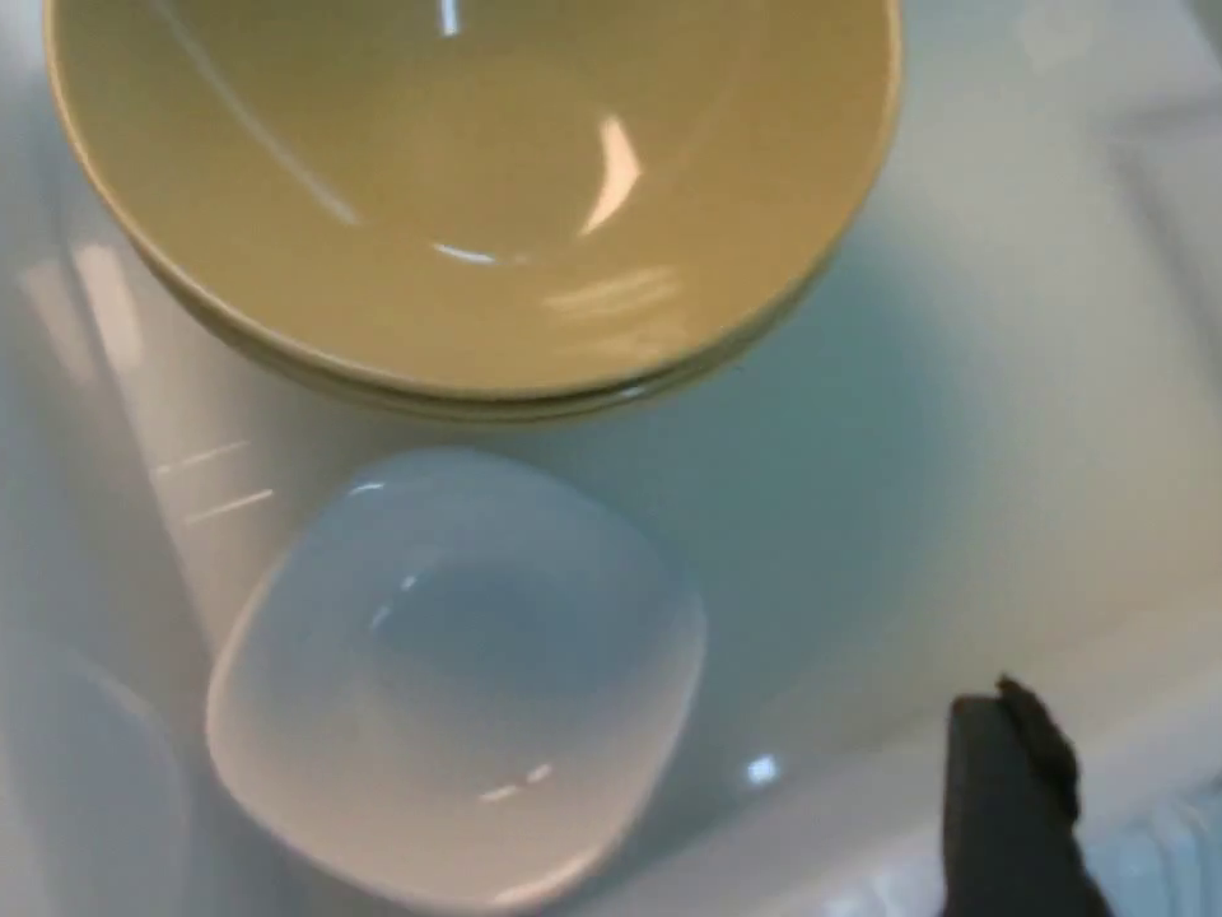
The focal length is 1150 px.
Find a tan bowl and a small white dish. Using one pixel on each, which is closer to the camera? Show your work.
Tan bowl: at (488, 205), depth: about 36.9 cm
Small white dish: at (465, 653), depth: about 33.0 cm
Compare the depths: 33.0 < 36.9
Answer: small white dish
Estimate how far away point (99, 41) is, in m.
0.308
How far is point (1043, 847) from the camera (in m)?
0.087
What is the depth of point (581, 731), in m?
0.322
